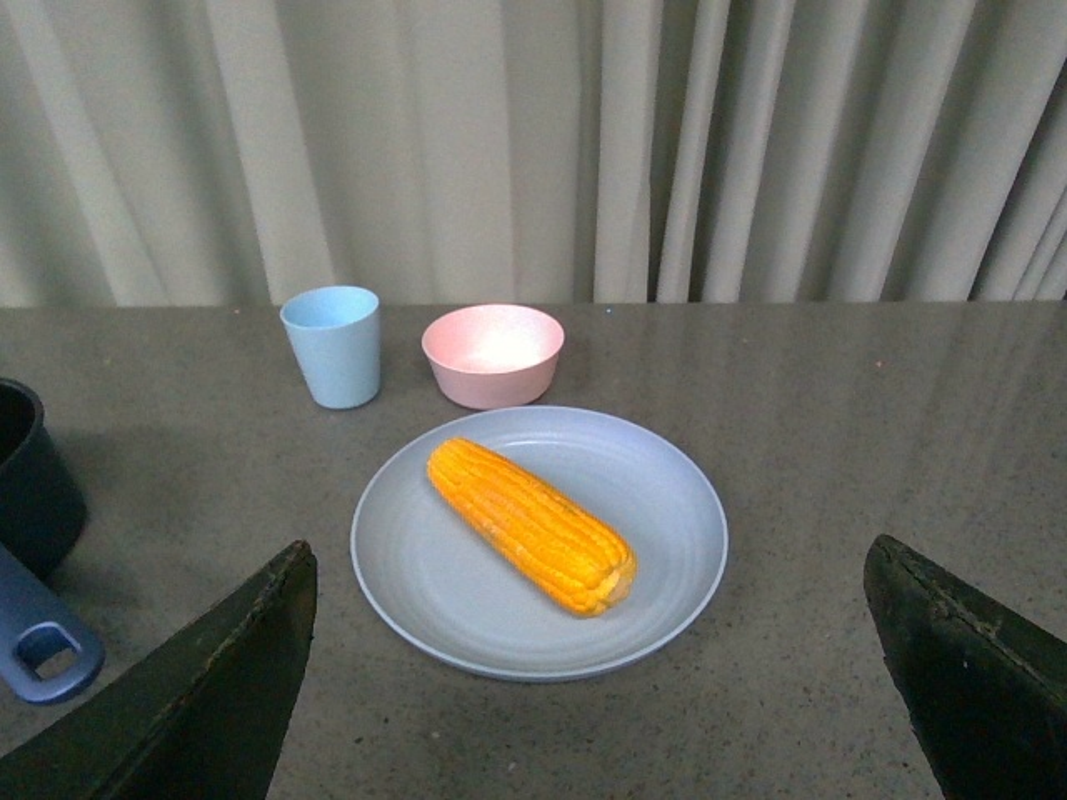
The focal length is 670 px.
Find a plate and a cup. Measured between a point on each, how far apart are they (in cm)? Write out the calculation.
Plate: pixel (435, 582), depth ~ 38.4 cm
Cup: pixel (342, 384), depth ~ 52.9 cm
Gap across the image ~ 15.4 cm
Depth gap = 52.9 - 38.4 = 14.5 cm
Distance = sqrt(gap across the image**2 + depth gap**2) = sqrt(15.4**2 + 14.5**2) = 21.2 cm
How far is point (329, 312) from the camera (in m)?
0.56
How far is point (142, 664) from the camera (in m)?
0.07
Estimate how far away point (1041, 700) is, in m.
0.07
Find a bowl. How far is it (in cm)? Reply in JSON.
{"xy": [494, 354], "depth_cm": 60.6}
